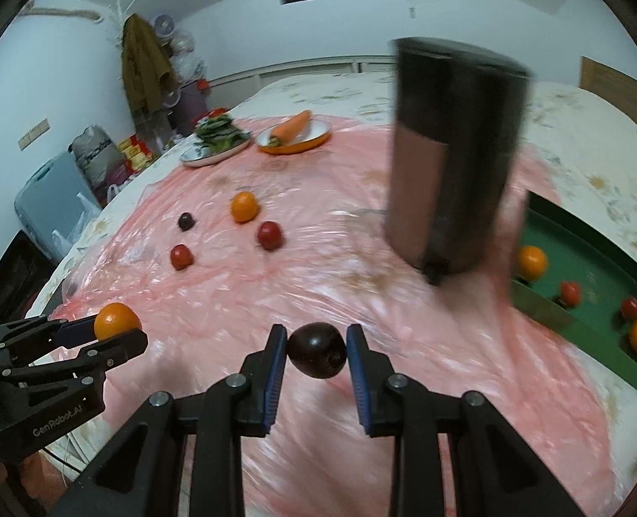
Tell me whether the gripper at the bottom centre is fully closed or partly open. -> Partly open
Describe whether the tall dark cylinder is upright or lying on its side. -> Upright
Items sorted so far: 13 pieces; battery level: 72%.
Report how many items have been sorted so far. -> So far, 13 pieces have been sorted.
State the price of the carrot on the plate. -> Can't tell from the photo
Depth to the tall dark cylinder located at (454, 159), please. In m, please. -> 0.171 metres
